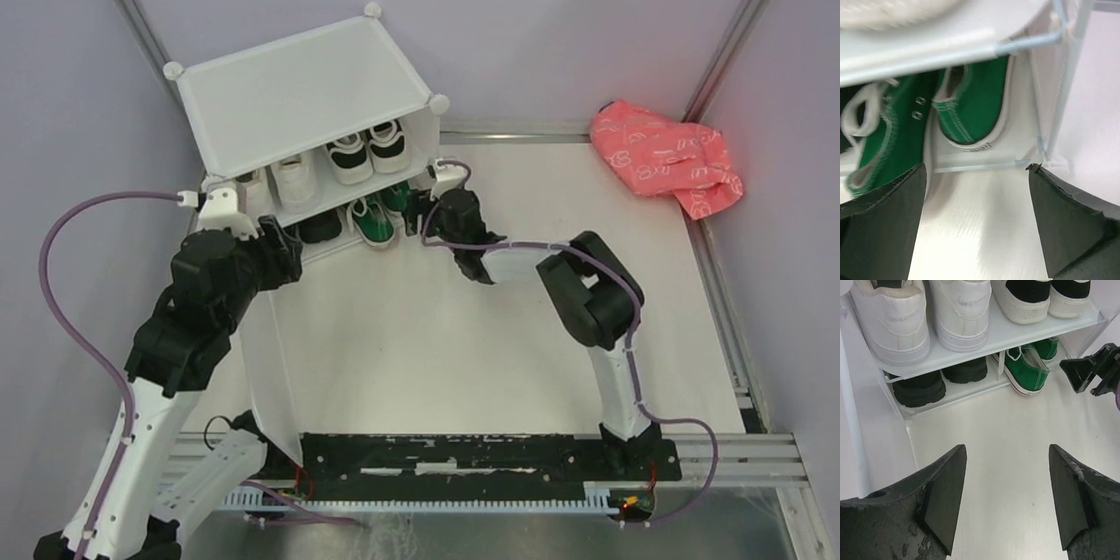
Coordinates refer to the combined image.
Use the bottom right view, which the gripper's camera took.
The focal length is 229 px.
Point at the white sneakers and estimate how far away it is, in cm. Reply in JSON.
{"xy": [913, 315], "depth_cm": 22.6}
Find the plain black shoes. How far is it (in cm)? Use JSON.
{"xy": [918, 388], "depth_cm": 37.7}
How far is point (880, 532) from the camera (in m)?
0.055
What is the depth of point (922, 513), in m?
0.075
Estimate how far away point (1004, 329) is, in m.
0.364
